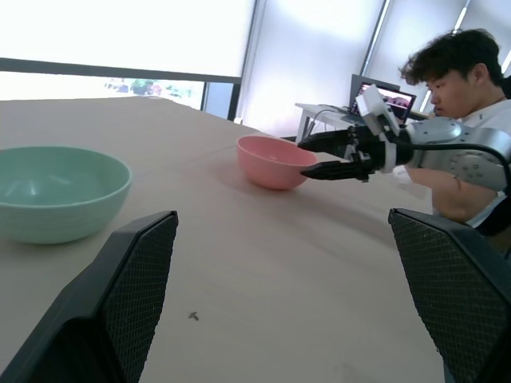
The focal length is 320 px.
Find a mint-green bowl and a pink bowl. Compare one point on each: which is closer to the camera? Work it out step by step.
Mint-green bowl: at (61, 191), depth ≈ 33.1 cm
Pink bowl: at (272, 163), depth ≈ 43.2 cm
Compare the depths: 33.1 < 43.2
Answer: mint-green bowl
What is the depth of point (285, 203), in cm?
44.6
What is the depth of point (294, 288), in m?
0.287
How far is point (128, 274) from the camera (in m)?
0.067
